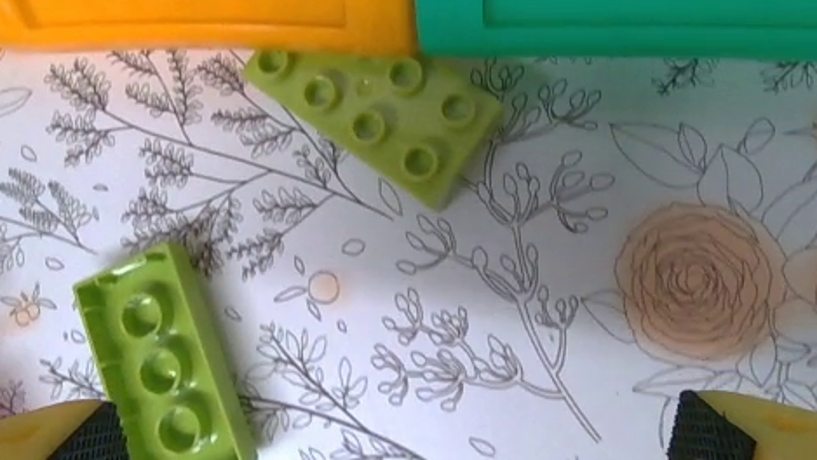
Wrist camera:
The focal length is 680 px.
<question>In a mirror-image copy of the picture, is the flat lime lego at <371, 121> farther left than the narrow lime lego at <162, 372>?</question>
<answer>yes</answer>
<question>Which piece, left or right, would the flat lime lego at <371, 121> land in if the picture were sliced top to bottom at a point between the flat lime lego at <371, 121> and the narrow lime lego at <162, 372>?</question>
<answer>right</answer>
